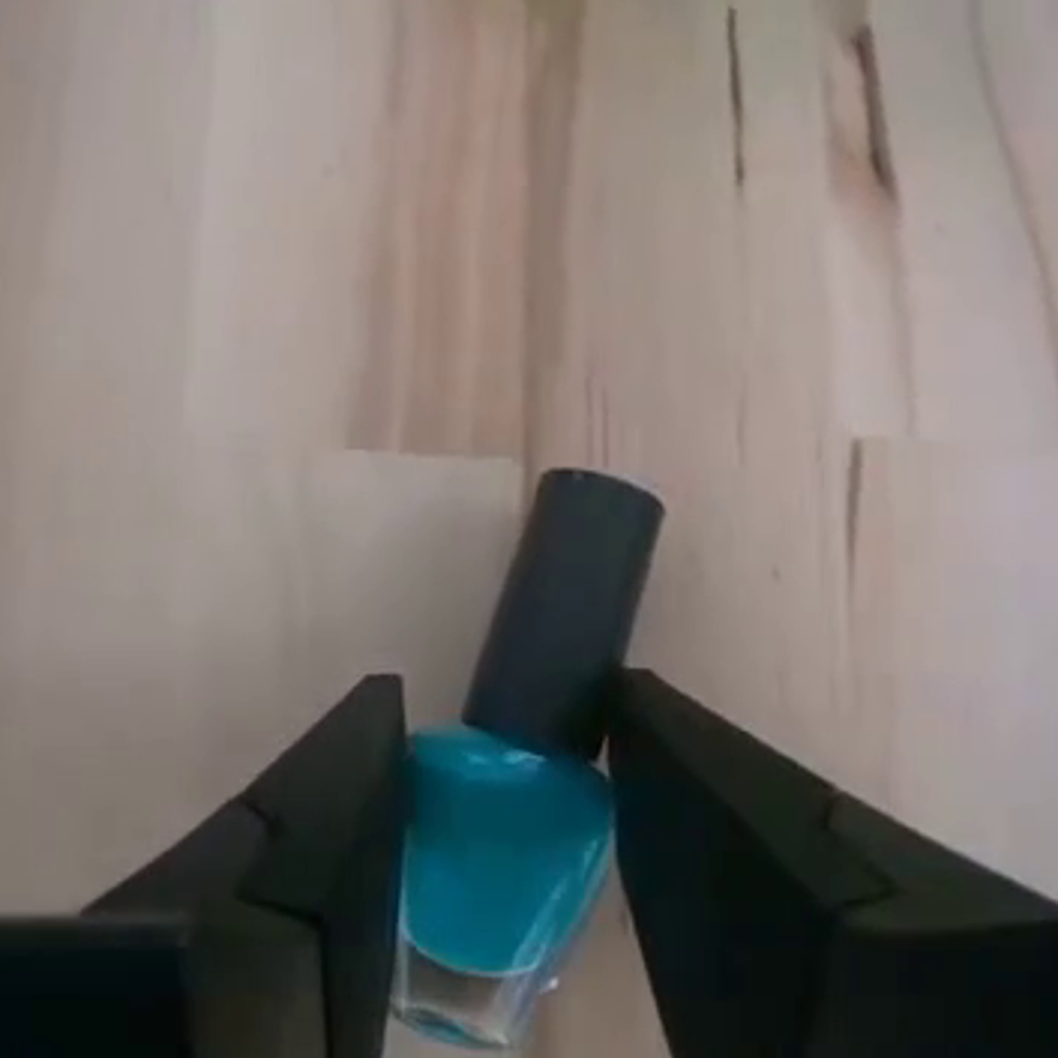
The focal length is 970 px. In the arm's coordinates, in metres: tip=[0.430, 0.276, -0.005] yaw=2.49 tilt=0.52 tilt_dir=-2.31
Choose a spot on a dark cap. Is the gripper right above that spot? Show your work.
Dark cap: at (561, 603)
Going straight down, the gripper lands at: (512, 706)
Offset right in the picture: about 0.004 m
Offset up in the picture: about 0.010 m
Picture right, in the arm's axes = (cos(yaw), sin(yaw)) = (cos(2.49), sin(2.49)) = (-0.795, 0.606)
Picture up, in the arm's axes = (-sin(yaw), cos(yaw)) = (-0.606, -0.795)
Move = offset right * picture right + offset up * picture up = 0.004 * (-0.795, 0.606) + 0.010 * (-0.606, -0.795) = (-0.009, -0.006) m
Target = tip + move = (0.430, 0.276) + (-0.009, -0.006) = (0.421, 0.270) m
Distance to move = sqrt((-0.009)^2 + (-0.006)^2) = 0.011 m
Lined up (within 0.02 m)? 0.011 < 0.02, so yes
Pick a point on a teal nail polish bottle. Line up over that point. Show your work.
Teal nail polish bottle: at (508, 858)
Going straight down, the gripper lands at: (512, 706)
Offset right in the picture: about -0.003 m
Offset up in the picture: about -0.014 m
Picture right, in the arm's axes = (cos(yaw), sin(yaw)) = (cos(2.49), sin(2.49)) = (-0.795, 0.606)
Picture up, in the arm's axes = (-sin(yaw), cos(yaw)) = (-0.606, -0.795)
Move = offset right * picture right + offset up * picture up = -0.003 * (-0.795, 0.606) + (-0.014) * (-0.606, -0.795) = (0.011, 0.009) m
Target = tip + move = (0.430, 0.276) + (0.011, 0.009) = (0.441, 0.285) m
Distance to move = sqrt(0.011^2 + 0.009^2) = 0.014 m
Already lined up (within 0.02 m)? 0.014 < 0.02, so yes
